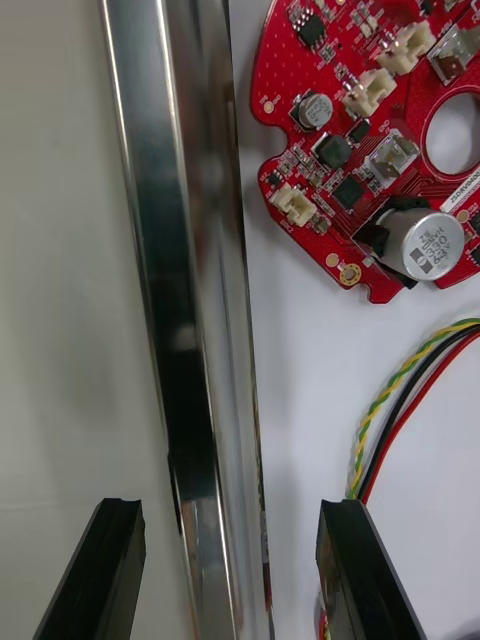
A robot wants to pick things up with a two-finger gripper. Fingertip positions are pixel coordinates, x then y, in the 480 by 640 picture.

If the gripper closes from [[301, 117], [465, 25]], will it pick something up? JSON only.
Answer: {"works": false, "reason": "blocked"}

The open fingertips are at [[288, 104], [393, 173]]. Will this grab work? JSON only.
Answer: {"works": false, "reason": "slips"}

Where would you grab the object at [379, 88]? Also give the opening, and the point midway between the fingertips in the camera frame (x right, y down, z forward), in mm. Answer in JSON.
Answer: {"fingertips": [[340, 15], [419, 123]], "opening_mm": 29, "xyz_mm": [33, -54, 85]}

